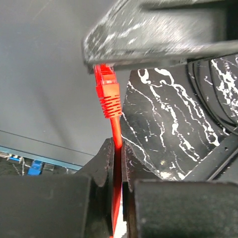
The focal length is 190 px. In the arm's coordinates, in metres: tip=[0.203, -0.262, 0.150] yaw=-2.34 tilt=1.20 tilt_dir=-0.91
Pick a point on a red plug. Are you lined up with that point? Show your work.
Red plug: at (106, 91)
Spot straight below the gripper: (92, 159)
Offset right in the image ≈ -0.021 m (measured parallel to the ground, though from here the point appears right of the landing spot)
Offset up in the image ≈ 0.028 m
Image right, in the arm's axes = (cos(yaw), sin(yaw)) = (cos(-2.34), sin(-2.34)) = (-0.696, -0.718)
Image up, in the arm's axes = (-sin(yaw), cos(yaw)) = (0.718, -0.696)
Move = offset right × image right + offset up × image up = -0.021 × (-0.696, -0.718) + 0.028 × (0.718, -0.696) = (0.035, -0.004) m
Goal = tip + move = (0.203, -0.262) + (0.035, -0.004) = (0.238, -0.266) m
Distance to move = √(0.035² + (-0.004)²) = 0.035 m
Lined up (within 0.02 m)? 0.035 ≥ 0.02, so no
